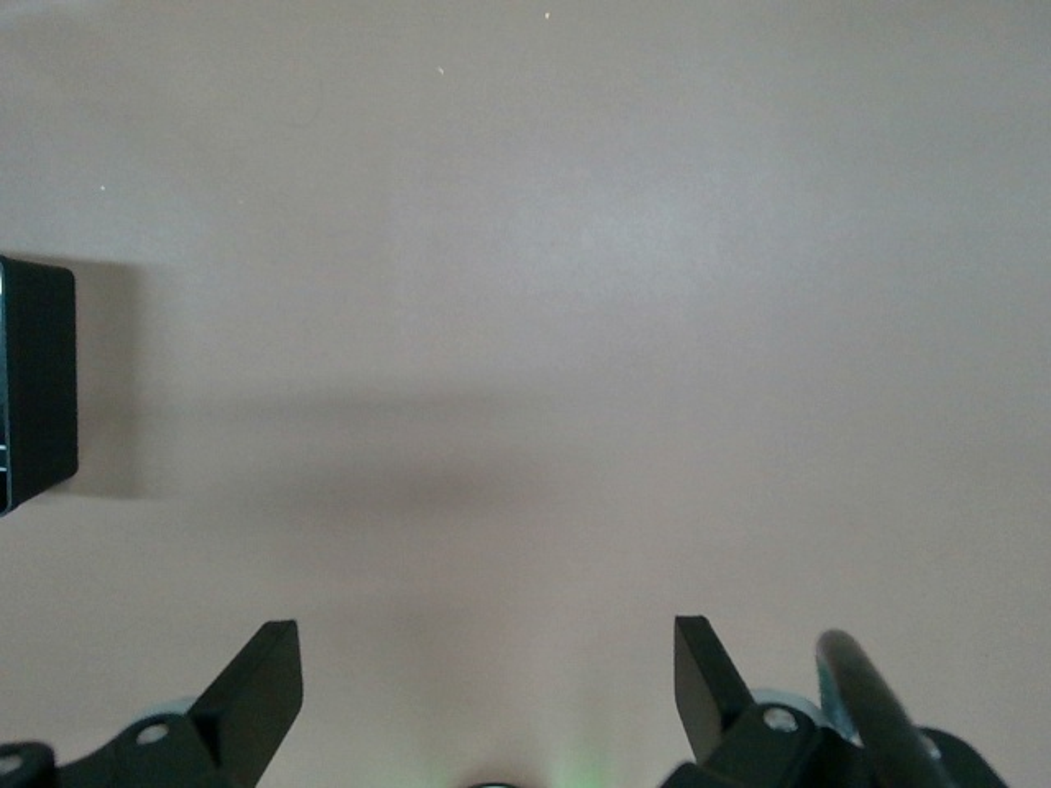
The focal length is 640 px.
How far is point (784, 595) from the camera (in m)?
0.698
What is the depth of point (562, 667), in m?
0.714
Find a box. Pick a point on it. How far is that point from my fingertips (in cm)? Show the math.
Where the fingertips would meet: pixel (487, 627), depth ≈ 16.4 cm
Box: pixel (33, 378), depth ≈ 58.9 cm
Forward = object depth − fingertip depth = 58.9 − 16.4 = 42.5 cm
Right of the fingertips ≈ -45.3 cm
Down from the fingertips ≈ -7.7 cm
Distance = √(forward² + right² + down²) = √(42.5² + (-45.3)² + (-7.7)²) = 62.6 cm
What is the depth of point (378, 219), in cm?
64.2
